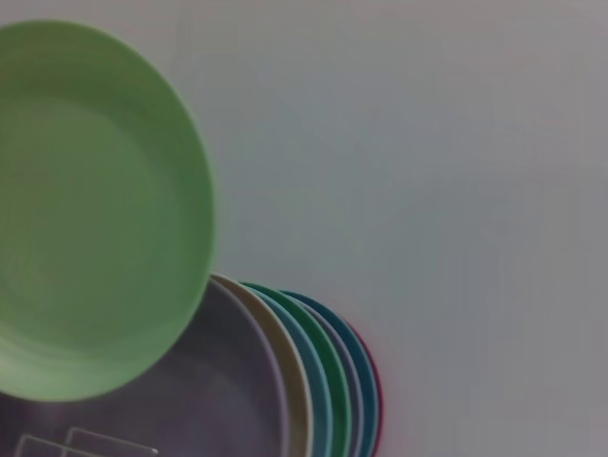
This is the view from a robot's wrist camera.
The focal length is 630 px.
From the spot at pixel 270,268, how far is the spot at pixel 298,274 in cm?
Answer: Just about 3.1 cm.
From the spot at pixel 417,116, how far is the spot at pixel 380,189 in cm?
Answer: Just about 7.5 cm.
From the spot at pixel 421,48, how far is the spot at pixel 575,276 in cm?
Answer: Just about 24.9 cm.
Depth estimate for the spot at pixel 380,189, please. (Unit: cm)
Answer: I'd estimate 58.4 cm.
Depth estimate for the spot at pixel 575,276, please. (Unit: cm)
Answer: The spot at pixel 575,276 sits about 51.0 cm away.
